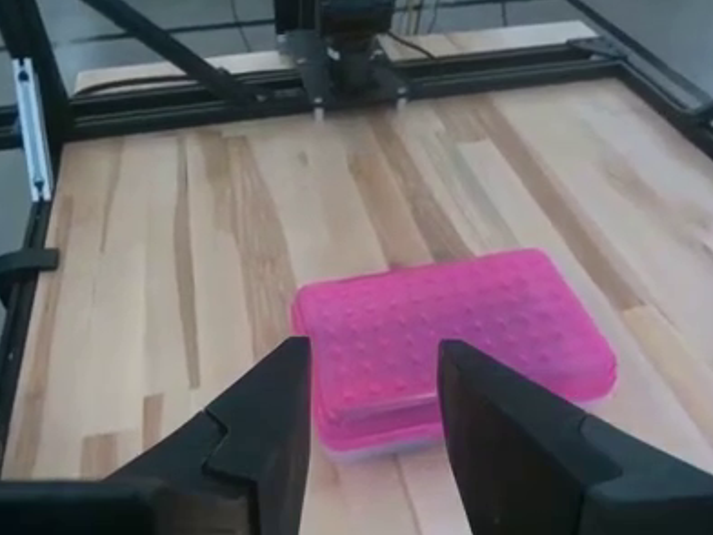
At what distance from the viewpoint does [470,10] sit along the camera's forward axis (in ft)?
10.422

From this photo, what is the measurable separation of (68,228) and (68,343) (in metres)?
0.152

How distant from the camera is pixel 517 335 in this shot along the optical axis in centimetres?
41.9

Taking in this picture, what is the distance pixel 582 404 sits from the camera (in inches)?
17.74

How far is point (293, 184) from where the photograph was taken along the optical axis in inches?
24.98

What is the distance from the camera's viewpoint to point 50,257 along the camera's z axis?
53.6 centimetres

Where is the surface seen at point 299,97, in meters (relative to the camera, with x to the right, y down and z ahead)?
(-0.072, -0.212, 0.727)

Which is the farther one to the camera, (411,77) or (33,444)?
(411,77)

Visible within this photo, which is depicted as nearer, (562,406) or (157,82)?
(562,406)

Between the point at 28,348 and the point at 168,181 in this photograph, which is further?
the point at 168,181

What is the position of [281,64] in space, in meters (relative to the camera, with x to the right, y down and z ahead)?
(-0.107, -0.285, 0.819)

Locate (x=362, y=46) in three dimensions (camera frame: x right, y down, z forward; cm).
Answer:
(0.7, -26.7, 70.8)

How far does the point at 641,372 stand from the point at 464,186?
259 mm

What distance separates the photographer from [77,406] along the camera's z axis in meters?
0.436

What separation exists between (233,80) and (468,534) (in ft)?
1.817

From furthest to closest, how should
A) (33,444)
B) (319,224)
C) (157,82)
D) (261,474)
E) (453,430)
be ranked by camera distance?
(157,82) > (319,224) > (33,444) > (453,430) > (261,474)

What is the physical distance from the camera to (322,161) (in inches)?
26.31

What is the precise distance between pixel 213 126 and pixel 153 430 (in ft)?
1.349

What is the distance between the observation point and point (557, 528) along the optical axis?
0.066 m

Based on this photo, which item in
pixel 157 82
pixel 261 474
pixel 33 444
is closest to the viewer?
pixel 261 474

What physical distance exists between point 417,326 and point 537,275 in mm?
107

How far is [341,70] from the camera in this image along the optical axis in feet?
2.369

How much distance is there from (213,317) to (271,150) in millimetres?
255
